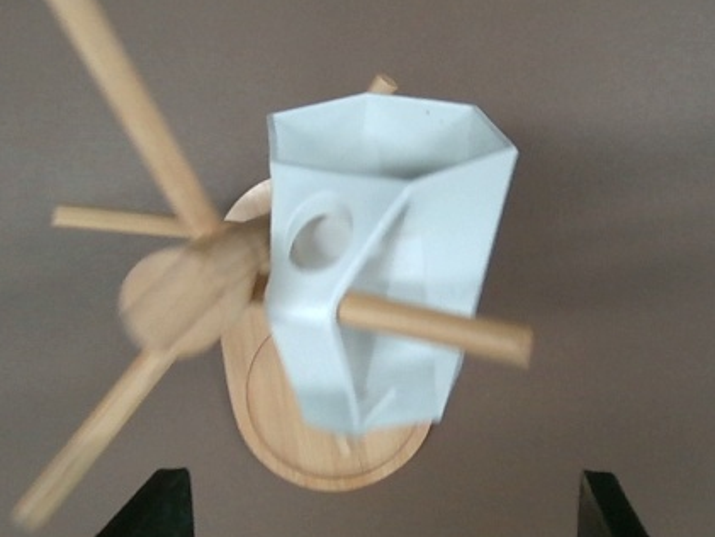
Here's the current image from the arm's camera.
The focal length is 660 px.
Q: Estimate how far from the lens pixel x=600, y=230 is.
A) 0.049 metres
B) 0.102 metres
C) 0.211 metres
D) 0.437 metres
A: D) 0.437 metres
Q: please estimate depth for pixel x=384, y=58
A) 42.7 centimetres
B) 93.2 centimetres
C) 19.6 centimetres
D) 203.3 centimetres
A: A) 42.7 centimetres
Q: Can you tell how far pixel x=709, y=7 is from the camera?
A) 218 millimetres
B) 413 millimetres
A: B) 413 millimetres
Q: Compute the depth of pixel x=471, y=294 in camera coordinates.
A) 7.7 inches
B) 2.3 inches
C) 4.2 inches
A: A) 7.7 inches
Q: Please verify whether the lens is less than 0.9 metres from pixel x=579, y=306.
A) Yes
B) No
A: A) Yes
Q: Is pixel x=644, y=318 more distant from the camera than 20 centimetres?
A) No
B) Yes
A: B) Yes
